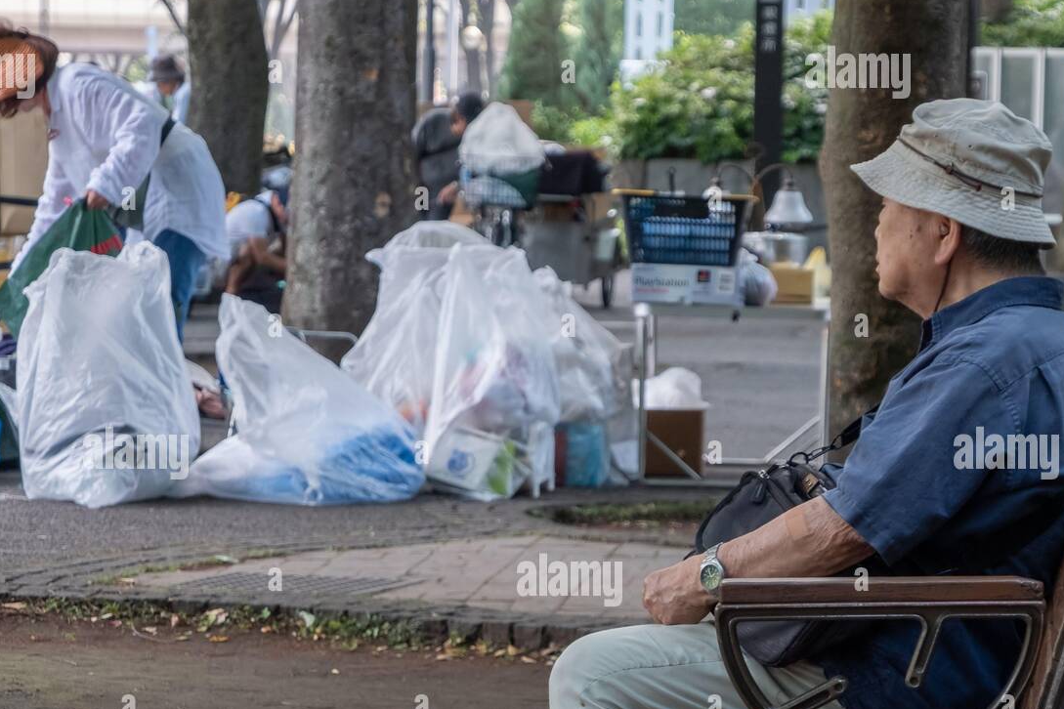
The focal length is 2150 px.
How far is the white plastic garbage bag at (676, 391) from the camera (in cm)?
1101.6
